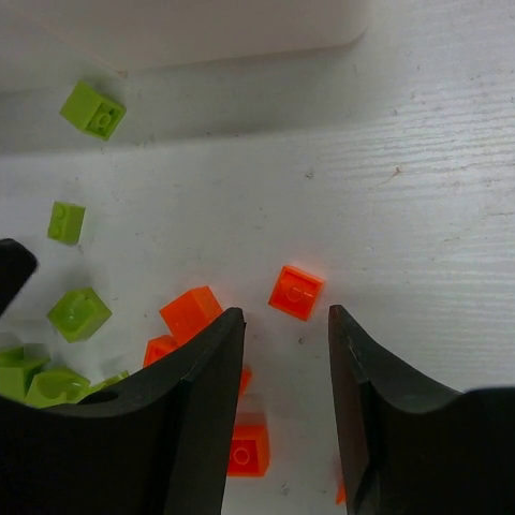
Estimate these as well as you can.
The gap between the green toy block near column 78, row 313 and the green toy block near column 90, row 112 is 6.2 centimetres.
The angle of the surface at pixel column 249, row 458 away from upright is 86°.
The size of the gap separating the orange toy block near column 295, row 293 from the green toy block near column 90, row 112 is 9.2 centimetres.
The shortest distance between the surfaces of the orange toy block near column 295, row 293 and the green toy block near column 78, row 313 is 7.1 centimetres.
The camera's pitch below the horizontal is 72°.
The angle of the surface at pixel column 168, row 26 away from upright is 6°.
